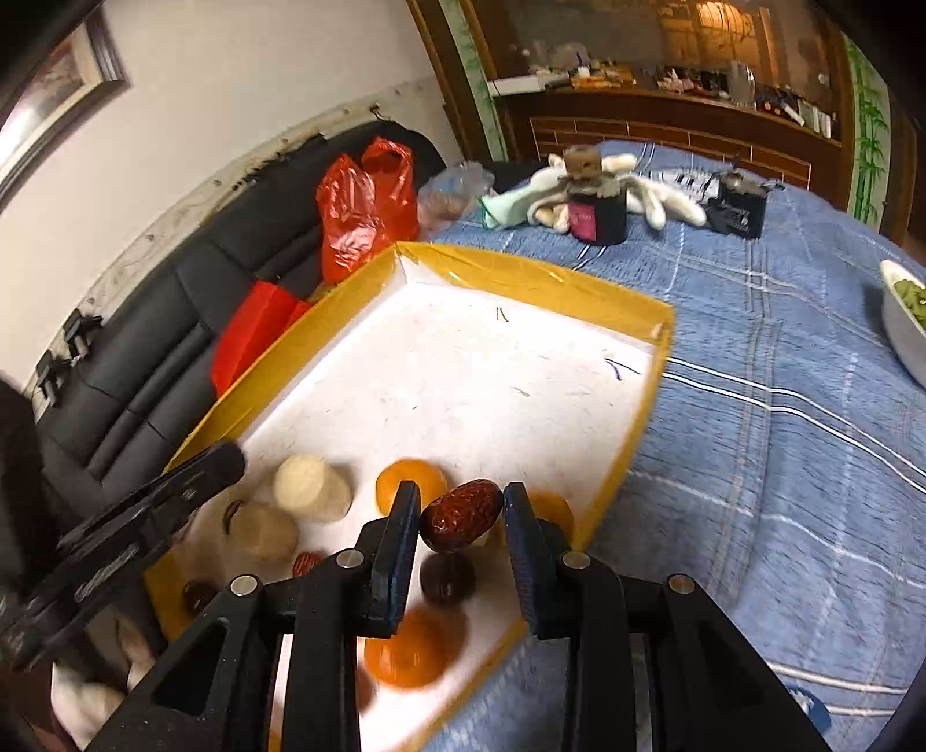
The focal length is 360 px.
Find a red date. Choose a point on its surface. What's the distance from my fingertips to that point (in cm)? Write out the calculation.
Where the fingertips would meet: pixel (460, 497), depth ≈ 12.9 cm
Red date: pixel (467, 510), depth ≈ 11.7 cm
Forward = object depth - fingertip depth = 11.7 - 12.9 = -1.2 cm
Right of the fingertips ≈ 0.3 cm
Down from the fingertips ≈ 0.1 cm
Total distance = √(forward² + right² + down²) = √((-1.2)² + 0.3² + 0.1²) = 1.2 cm
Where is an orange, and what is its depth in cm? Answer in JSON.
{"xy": [412, 656], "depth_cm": 11.0}
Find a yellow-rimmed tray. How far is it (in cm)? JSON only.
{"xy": [484, 364], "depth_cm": 22.6}
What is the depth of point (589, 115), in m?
0.798
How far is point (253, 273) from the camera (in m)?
0.861
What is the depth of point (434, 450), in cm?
19.6
